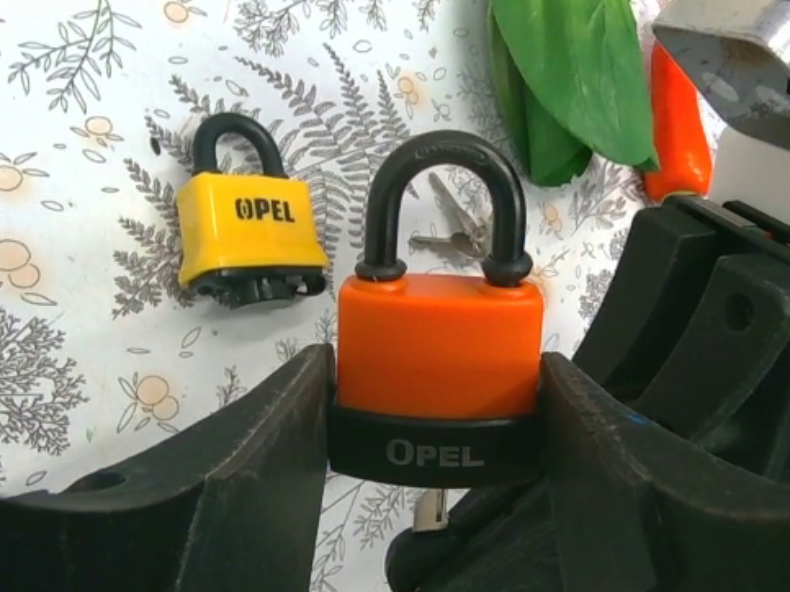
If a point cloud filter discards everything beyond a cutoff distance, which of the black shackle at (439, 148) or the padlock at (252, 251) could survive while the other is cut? the black shackle
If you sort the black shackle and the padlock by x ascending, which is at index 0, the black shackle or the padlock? the padlock
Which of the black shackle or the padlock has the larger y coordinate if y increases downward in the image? the padlock
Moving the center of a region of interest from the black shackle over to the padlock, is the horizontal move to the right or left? left
